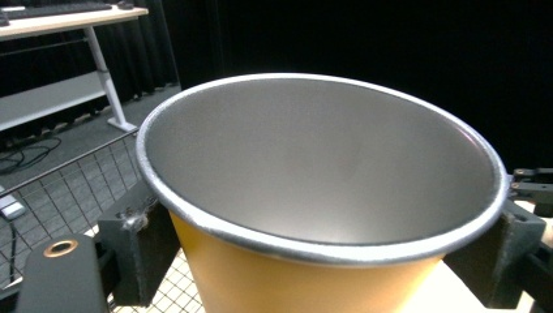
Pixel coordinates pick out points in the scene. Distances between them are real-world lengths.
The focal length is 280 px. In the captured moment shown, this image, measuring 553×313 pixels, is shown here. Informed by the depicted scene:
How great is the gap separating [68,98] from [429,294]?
6.836 feet

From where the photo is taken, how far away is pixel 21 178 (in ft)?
5.082

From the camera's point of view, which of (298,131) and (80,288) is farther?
(298,131)

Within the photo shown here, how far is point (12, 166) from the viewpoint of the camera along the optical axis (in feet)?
5.376

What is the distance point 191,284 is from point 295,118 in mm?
252

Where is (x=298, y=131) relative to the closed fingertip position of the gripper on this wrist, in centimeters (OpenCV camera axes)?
(0.0, -1.9, 1.6)

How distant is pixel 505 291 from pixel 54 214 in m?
1.650

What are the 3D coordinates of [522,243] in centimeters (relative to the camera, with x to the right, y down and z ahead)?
(5.8, 2.0, 6.6)

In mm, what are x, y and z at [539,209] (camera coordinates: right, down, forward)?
(281, 56, 301)

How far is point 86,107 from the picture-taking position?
2122 millimetres

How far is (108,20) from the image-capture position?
135.2 cm

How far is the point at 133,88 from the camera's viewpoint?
90.68 inches

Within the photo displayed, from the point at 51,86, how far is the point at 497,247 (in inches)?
82.86

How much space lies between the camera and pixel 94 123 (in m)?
2.051

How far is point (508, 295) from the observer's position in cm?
7.2

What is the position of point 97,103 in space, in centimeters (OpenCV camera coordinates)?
(-138.4, -40.9, 216.7)

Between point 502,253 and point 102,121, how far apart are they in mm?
2428

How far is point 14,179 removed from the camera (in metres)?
1.542

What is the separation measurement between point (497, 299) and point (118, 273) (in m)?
0.096

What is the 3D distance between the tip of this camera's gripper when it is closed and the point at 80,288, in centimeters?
7.9

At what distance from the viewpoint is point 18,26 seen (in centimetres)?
111.3
